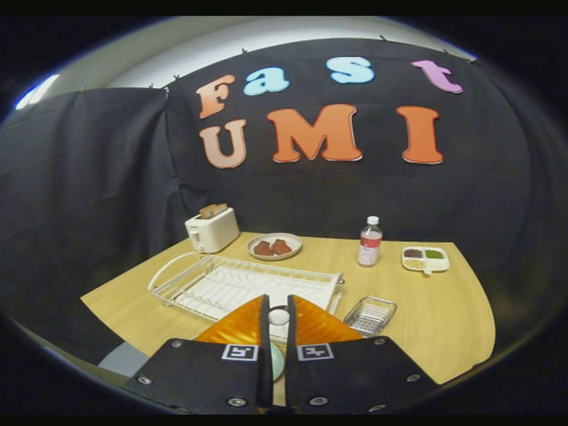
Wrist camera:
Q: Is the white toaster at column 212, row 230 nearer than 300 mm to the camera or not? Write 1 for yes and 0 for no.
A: 0
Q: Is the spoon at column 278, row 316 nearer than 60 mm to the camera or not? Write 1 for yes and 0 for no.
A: 0
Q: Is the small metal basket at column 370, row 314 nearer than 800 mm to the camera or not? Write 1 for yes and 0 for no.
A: 1
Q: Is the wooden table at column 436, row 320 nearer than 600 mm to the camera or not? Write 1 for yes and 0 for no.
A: 1
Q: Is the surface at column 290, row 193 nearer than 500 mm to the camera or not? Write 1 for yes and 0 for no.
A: 0
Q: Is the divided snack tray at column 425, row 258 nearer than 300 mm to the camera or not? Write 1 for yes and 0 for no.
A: 0
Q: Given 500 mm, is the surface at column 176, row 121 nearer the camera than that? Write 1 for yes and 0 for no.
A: 0
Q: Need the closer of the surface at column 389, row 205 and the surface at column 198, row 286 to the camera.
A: surface at column 198, row 286
